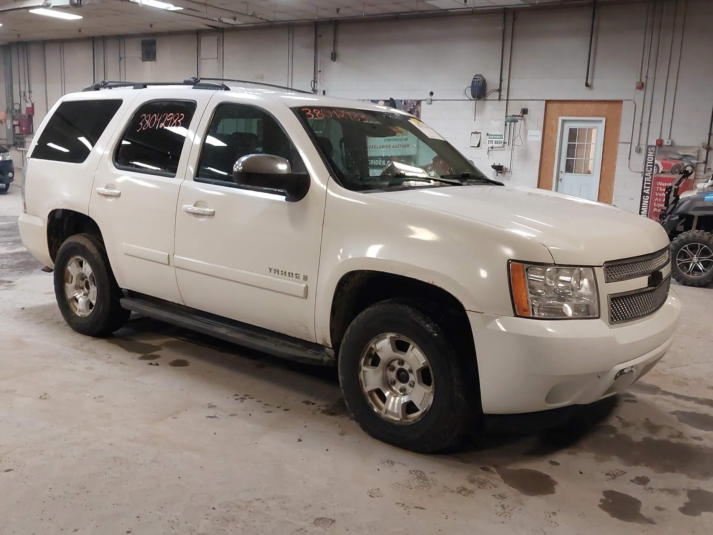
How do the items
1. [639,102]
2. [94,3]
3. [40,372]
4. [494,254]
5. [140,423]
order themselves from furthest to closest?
[94,3]
[639,102]
[40,372]
[140,423]
[494,254]

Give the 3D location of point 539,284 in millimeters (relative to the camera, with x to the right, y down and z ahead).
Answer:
(788, 73, 2851)

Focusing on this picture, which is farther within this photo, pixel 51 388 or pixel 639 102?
pixel 639 102

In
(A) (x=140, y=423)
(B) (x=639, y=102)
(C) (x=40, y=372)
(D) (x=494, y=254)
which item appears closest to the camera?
(D) (x=494, y=254)

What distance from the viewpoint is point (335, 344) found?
139 inches

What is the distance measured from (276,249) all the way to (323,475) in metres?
1.23

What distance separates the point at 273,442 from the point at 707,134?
10.7 metres

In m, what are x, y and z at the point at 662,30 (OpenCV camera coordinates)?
(5.32, -4.11, 11.53)

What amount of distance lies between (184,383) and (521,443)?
203 centimetres

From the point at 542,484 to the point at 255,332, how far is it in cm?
178

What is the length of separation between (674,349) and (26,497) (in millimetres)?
4633

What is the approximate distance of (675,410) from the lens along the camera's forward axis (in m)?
3.96

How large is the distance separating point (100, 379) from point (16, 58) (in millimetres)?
22885

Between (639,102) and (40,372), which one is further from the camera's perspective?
(639,102)

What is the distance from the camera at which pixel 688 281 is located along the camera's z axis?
804 cm

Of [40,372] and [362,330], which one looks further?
[40,372]

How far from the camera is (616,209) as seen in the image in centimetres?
369

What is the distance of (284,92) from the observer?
13.6 feet

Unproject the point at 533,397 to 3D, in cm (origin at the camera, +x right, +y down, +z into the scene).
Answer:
(78, 57, 289)

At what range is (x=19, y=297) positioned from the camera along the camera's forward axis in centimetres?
603

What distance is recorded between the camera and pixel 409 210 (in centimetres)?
315

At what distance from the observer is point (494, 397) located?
9.57 feet

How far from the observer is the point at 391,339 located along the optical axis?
3208 millimetres
